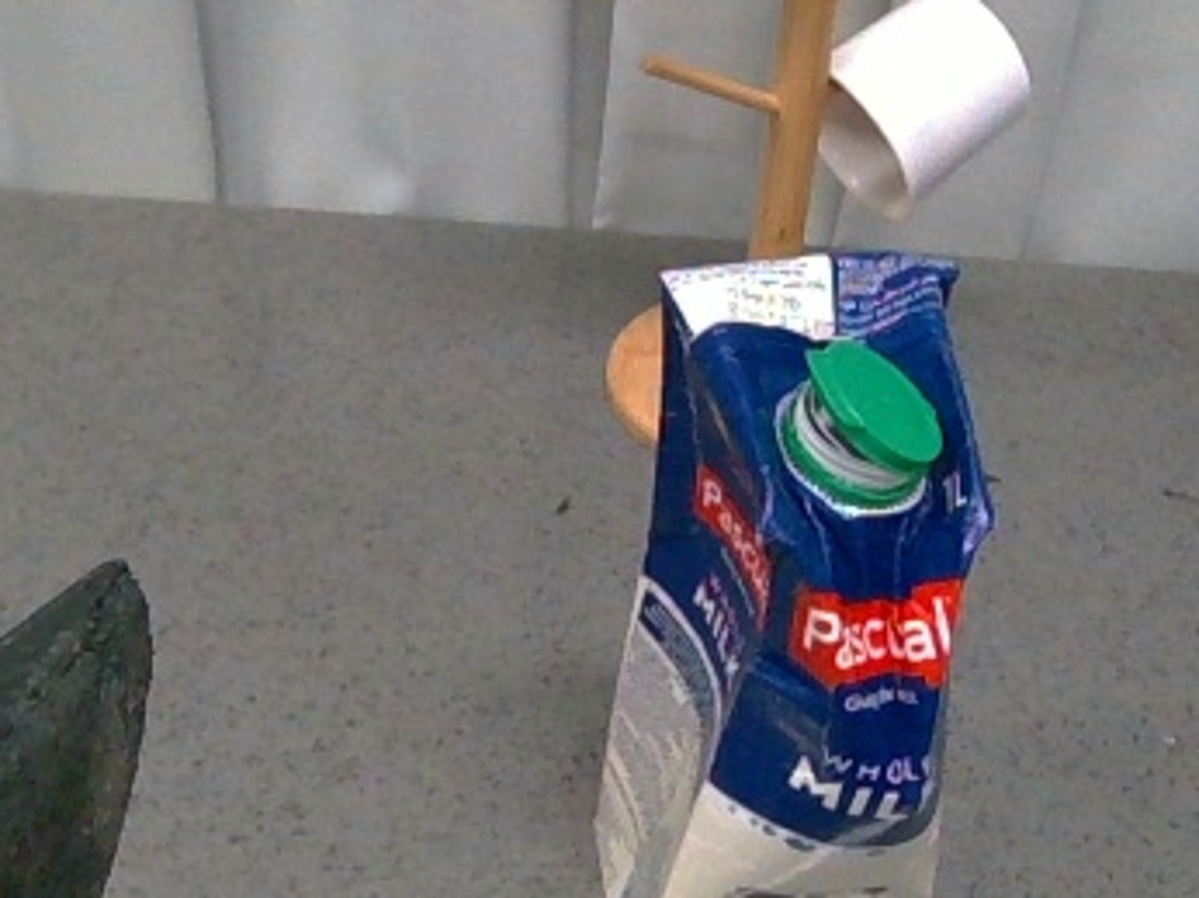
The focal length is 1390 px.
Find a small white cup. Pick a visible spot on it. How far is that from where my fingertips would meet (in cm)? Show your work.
Where the fingertips would meet: pixel (727, 617), depth: about 10.2 cm
Small white cup: pixel (930, 81), depth: about 51.6 cm
Ahead = object depth - fingertip depth = 51.6 - 10.2 = 41.4 cm
Right of the fingertips: about 11.8 cm
Down from the fingertips: about -12.5 cm
Total distance = sqrt(ahead^2 + right^2 + down^2) = sqrt(41.4^2 + 11.8^2 + (-12.5)^2) = 44.8 cm
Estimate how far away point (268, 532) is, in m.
0.516
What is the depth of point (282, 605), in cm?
48.5
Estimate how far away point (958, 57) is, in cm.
51.9
